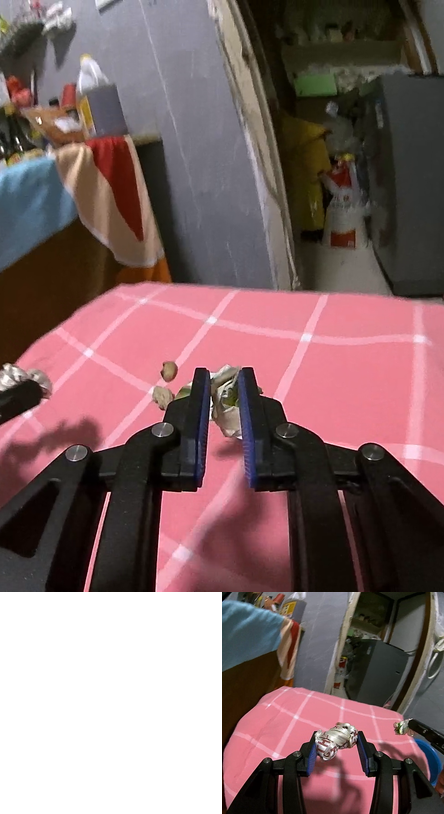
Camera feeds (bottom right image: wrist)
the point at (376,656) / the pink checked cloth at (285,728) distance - 1022 millimeters
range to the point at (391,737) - 244 millimeters
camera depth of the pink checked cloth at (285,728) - 187 millimeters
